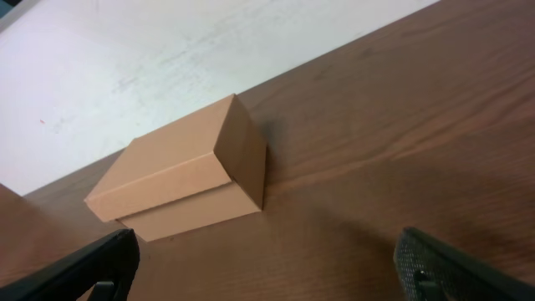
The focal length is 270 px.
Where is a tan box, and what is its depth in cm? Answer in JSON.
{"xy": [180, 184], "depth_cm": 29.5}
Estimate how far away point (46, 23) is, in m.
0.561
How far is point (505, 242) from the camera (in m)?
0.191
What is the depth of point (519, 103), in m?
0.265
